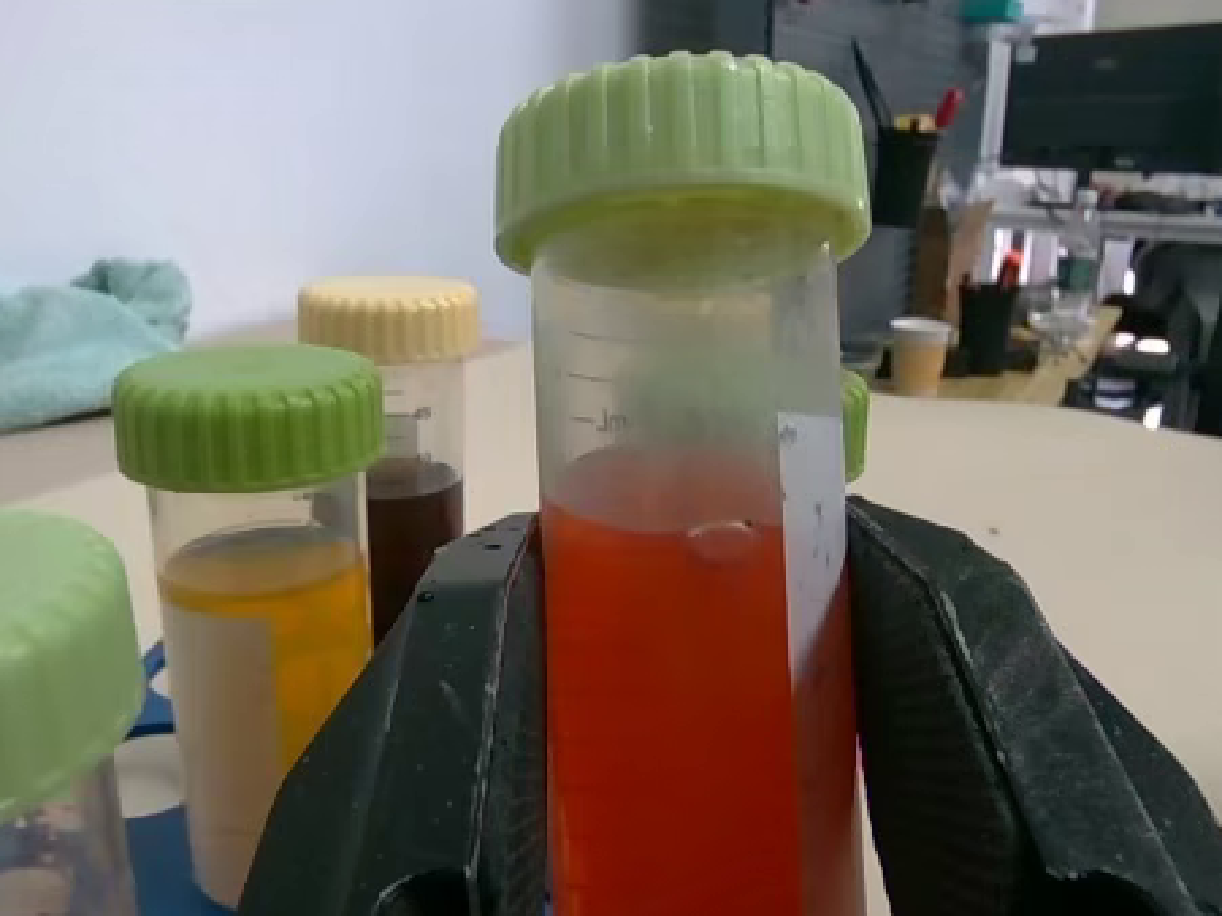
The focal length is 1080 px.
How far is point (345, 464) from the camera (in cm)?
13.7
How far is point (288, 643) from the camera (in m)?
0.14
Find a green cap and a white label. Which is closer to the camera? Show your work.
Green cap: at (215, 421), depth: about 12.9 cm
White label: at (811, 437), depth: about 8.5 cm
Depths: 8.5 < 12.9
Closer to the camera: white label
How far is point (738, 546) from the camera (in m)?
0.08
